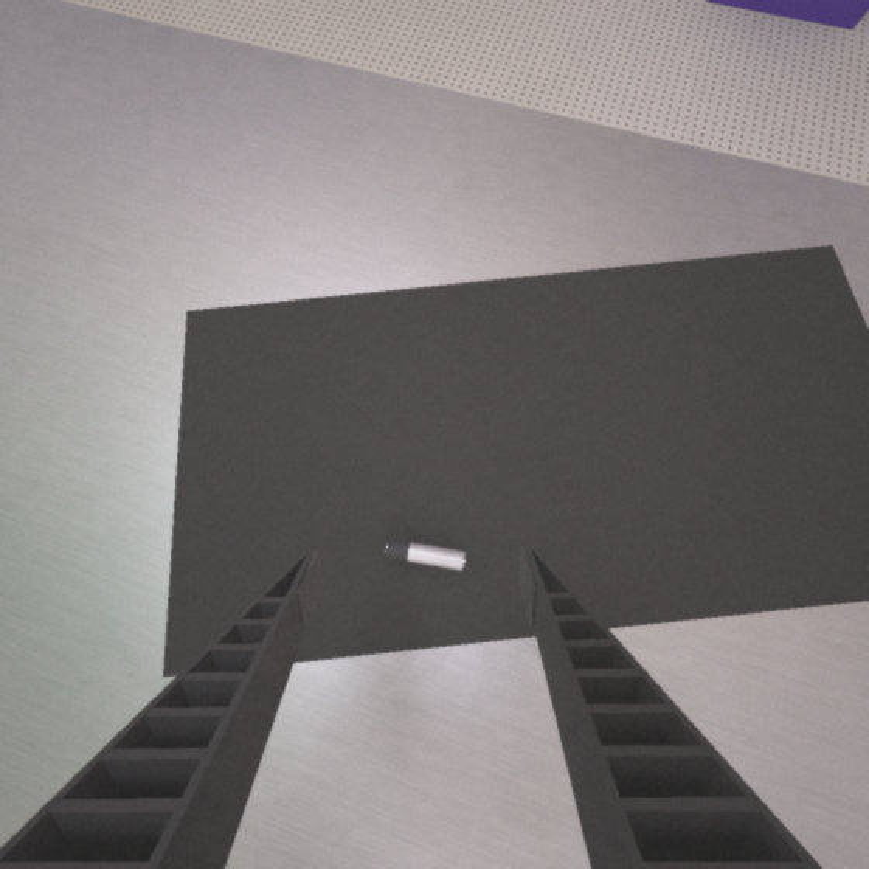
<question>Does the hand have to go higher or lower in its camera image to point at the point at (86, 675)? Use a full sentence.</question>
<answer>For the jaws to point directly at the point at (86, 675), the camera frame direction is down.</answer>
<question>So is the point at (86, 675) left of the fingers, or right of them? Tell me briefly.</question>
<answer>The point at (86, 675) is positioned to the gripper's left.</answer>
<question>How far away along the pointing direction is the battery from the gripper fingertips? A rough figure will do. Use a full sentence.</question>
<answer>Moving straight along its axis, the tool tip reaches the level of the battery after 64 mm.</answer>
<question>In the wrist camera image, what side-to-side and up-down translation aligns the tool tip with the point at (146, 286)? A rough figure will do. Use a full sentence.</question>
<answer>In the wrist camera view, aligning the jaws with the point at (146, 286) takes a move of 203 mm left and 88 mm up.</answer>
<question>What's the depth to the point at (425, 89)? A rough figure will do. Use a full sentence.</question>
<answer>Along the camera's viewing axis, the point at (425, 89) is 337 mm out.</answer>
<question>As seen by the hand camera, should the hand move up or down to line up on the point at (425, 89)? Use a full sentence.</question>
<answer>Pointing the TCP at the point at (425, 89) means moving it in the image up.</answer>
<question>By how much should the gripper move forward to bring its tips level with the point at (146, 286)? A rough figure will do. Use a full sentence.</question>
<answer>Along the gripper's pointing direction, the point at (146, 286) lies ahead of the fingertips by 187 mm.</answer>
